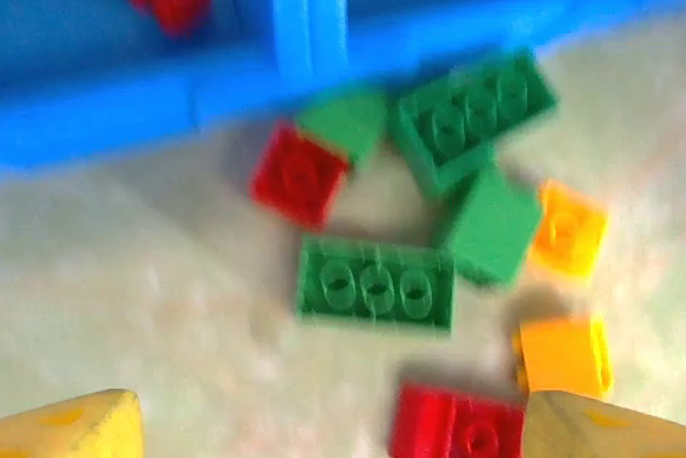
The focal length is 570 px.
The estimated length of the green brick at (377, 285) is six centimetres.
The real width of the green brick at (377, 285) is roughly three centimetres.
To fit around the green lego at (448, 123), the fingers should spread three centimetres.
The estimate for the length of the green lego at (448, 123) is seven centimetres.
